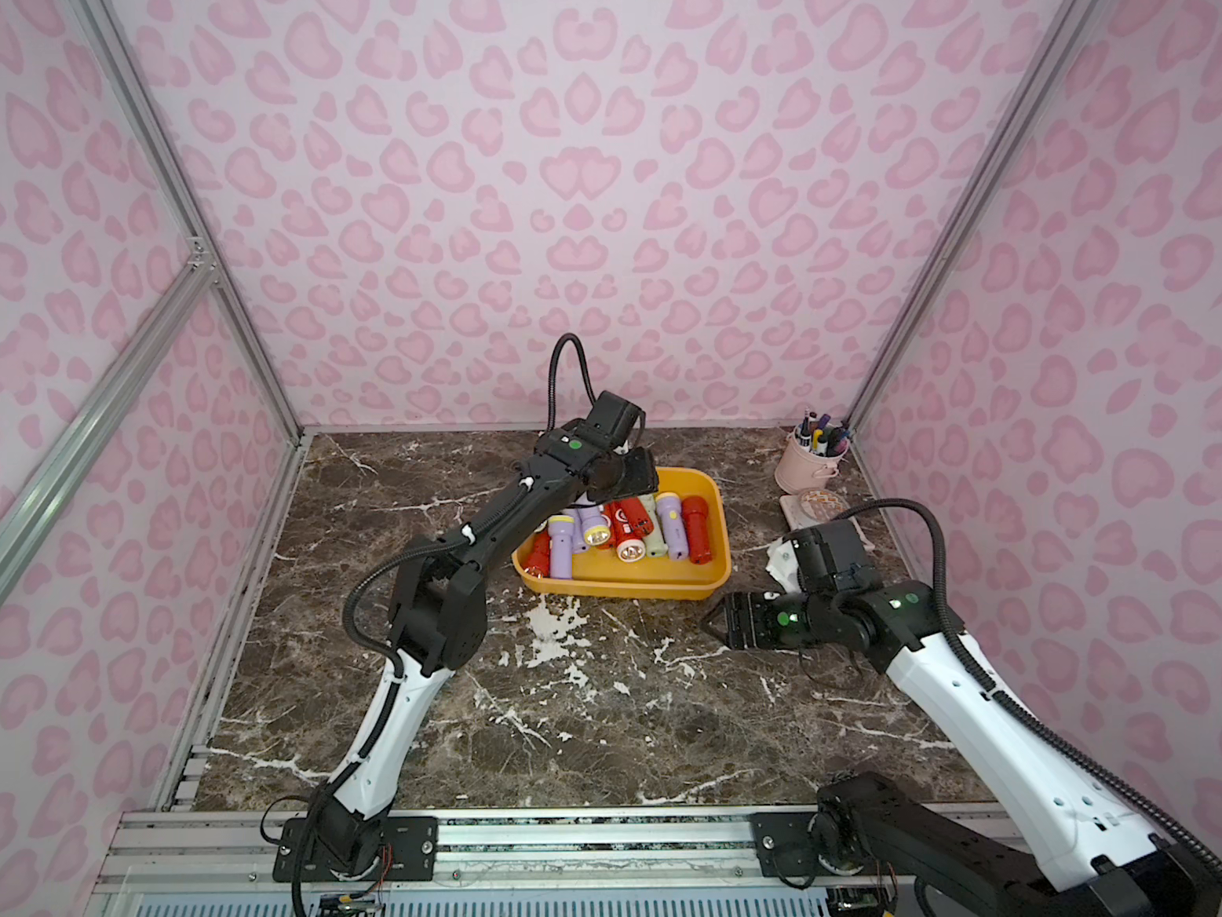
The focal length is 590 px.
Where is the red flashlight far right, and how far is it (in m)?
(696, 509), 1.047 m
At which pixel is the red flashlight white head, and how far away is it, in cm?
(632, 547), 100.4 cm
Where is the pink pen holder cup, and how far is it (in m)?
(800, 471), 1.054 m
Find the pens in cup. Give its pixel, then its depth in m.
(817, 434), 1.023 m
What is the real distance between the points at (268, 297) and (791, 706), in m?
1.09
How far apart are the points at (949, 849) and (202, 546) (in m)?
1.06
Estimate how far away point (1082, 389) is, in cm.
76.4
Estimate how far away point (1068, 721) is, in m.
0.78
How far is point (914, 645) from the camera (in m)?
0.51
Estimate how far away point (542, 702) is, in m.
0.87
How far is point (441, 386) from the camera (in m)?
1.19
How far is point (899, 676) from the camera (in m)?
0.52
